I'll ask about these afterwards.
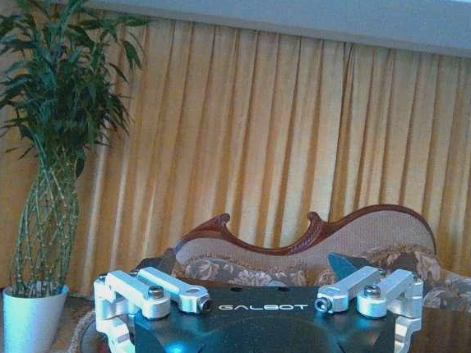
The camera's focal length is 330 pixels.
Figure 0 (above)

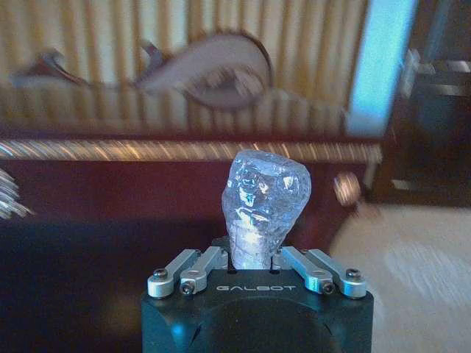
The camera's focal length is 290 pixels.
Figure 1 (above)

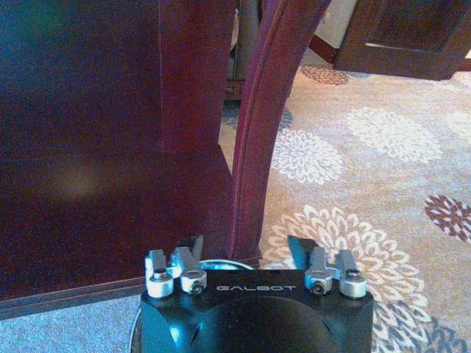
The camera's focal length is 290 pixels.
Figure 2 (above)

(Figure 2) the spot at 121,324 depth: 2.0 feet
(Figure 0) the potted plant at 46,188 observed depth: 6.1 feet
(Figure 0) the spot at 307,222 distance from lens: 8.5 feet
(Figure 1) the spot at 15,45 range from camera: 7.0 feet
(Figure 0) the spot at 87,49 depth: 7.1 feet
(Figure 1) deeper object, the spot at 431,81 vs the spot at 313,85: the spot at 313,85
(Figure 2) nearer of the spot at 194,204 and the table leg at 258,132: the table leg at 258,132
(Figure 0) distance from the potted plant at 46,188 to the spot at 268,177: 5.1 feet
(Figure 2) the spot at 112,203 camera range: 2.4 feet
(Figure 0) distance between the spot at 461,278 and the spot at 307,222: 3.6 feet
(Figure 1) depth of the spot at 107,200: 1.4 feet
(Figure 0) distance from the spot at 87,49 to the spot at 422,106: 8.5 feet
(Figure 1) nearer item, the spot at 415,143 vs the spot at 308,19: the spot at 415,143
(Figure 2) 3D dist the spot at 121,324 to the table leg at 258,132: 1.6 feet
